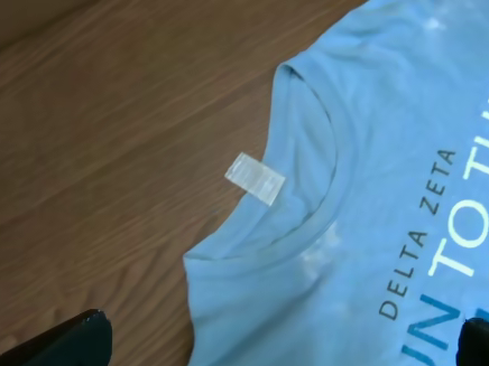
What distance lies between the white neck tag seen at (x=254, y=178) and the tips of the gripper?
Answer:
8.9 in
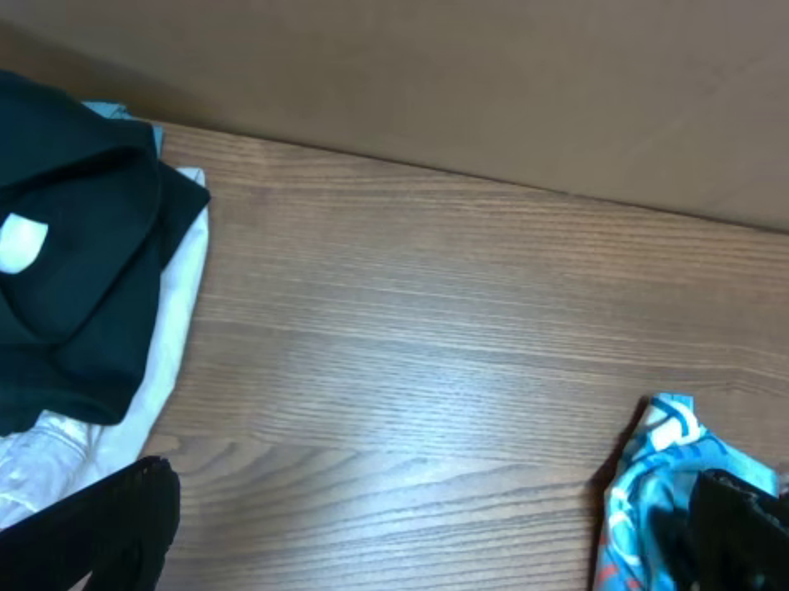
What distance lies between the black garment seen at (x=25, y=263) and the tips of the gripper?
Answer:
11.4 in
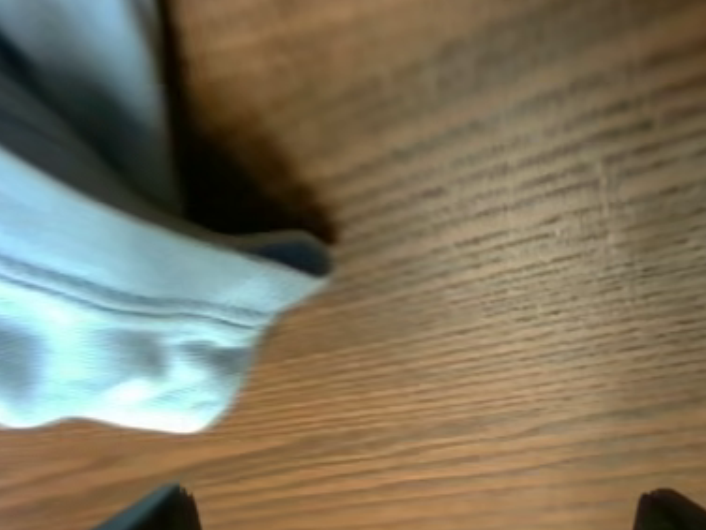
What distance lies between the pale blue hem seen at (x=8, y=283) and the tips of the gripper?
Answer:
2.8 in
